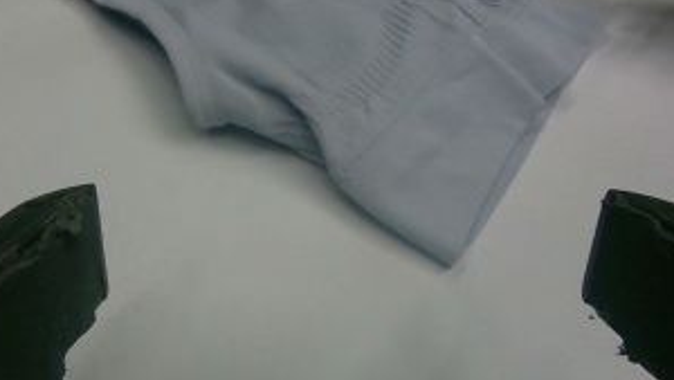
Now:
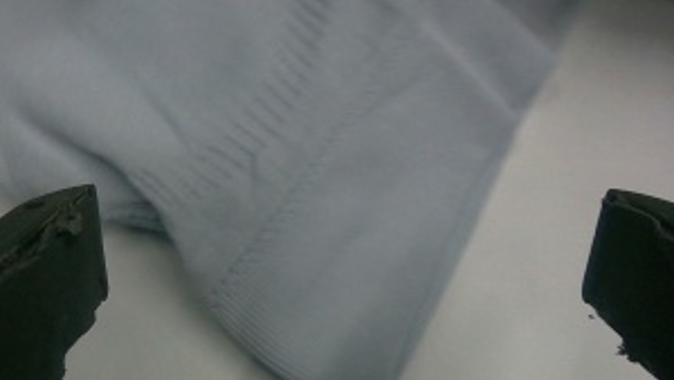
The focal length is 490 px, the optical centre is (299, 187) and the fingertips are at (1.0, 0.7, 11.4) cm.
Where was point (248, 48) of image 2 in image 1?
[357, 44]
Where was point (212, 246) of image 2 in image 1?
[343, 143]
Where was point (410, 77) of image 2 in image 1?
[466, 68]
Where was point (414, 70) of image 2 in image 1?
[469, 64]
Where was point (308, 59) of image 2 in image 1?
[397, 53]
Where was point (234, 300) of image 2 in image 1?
[359, 176]
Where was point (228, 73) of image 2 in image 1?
[344, 57]
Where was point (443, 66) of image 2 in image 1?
[490, 64]
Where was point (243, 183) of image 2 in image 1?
[360, 113]
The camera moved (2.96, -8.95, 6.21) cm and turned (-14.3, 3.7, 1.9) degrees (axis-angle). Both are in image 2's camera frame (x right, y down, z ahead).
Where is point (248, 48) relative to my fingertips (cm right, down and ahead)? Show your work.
Same point in image 1: (357, 44)
Lens distortion: small
Corrected for the turn = (357, 44) rotated by (14.3, -3.7, -1.9) degrees = (322, -103)
Shift in y = -103 - 48 = -151 px
Pixels from centre = -103 - 187 = -290 px
Depth = (focal length · move down - pixels from centre · move ahead) / shift = (490 · (-8.95) - (-290) · 6.21) / (-151) = (-4385.5 - (-1800.9)) / (-151) = -2584.6 / (-151) = 17.1 cm
Right of the camera = (x - centre x) · depth / focal length = (248 - 299) · 17.1 / 490 = -1.8 cm
Down from the camera = (y - centre y) · depth / focal length = (48 - 187) · 17.1 / 490 = -4.9 cm
Offset = (right, down, depth) - fingertips = (-1.8, -4.9, 17.1) - (1.0, 0.7, 11.4) = (-2.8, -5.6, 5.7) cm
Between the fingers? no
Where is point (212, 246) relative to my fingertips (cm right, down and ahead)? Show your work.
Same point in image 1: (343, 143)
Lens distortion: small
Corrected for the turn = (343, 143) rotated by (14.3, -3.7, -1.9) degrees = (309, 14)
Shift in y = 14 - 246 = -232 px
Pixels from centre = 14 - 187 = -173 px
Depth = (focal length · move down - pixels from centre · move ahead) / shift = (490 · (-8.95) - (-173) · 6.21) / (-232) = (-4385.5 - (-1074.33)) / (-232) = -3311.17 / (-232) = 14.3 cm
Right of the camera = (x - centre x) · depth / focal length = (212 - 299) · 14.3 / 490 = -2.5 cm
Down from the camera = (y - centre y) · depth / focal length = (246 - 187) · 14.3 / 490 = 1.7 cm
Offset = (right, down, depth) - fingertips = (-2.5, 1.7, 14.3) - (1.0, 0.7, 11.4) = (-3.5, 1.0, 2.9) cm
Between the fingers? no
